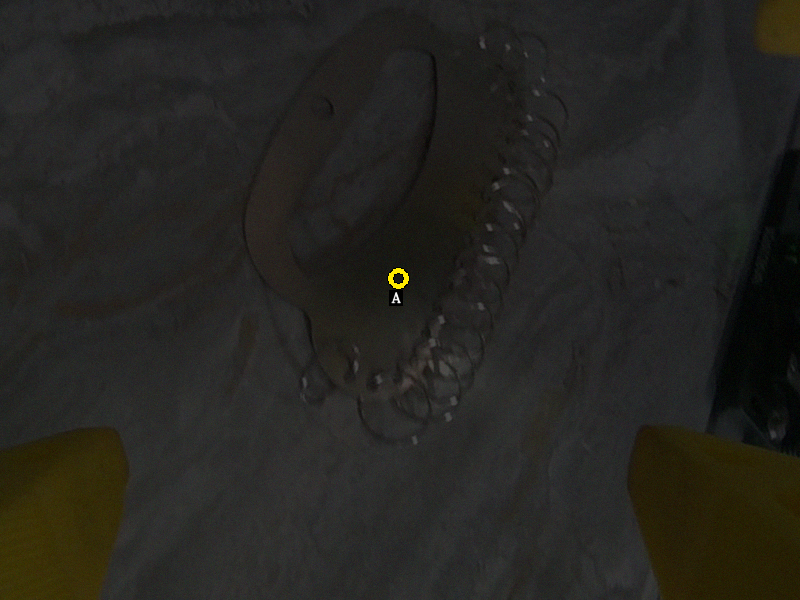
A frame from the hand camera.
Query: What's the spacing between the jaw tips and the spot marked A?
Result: 11.1 cm
